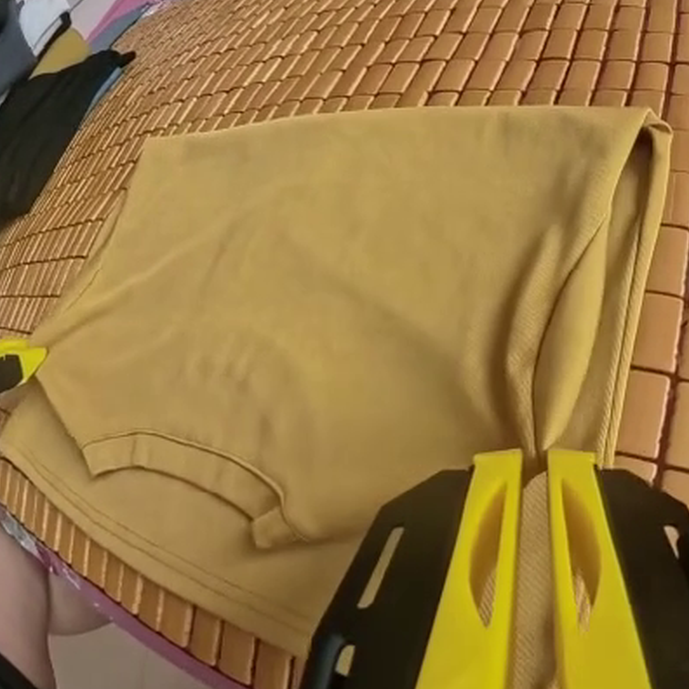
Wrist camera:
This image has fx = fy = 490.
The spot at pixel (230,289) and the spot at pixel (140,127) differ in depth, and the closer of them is the spot at pixel (230,289).
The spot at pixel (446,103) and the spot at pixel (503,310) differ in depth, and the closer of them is the spot at pixel (503,310).
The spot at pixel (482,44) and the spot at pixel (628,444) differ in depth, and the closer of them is the spot at pixel (628,444).
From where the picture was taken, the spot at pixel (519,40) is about 30.5 centimeters away.
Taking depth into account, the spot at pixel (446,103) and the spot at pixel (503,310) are 16.7 centimeters apart.
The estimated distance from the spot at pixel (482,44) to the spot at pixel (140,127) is 37.2 centimeters.
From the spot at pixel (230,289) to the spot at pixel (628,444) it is 23.9 centimeters.
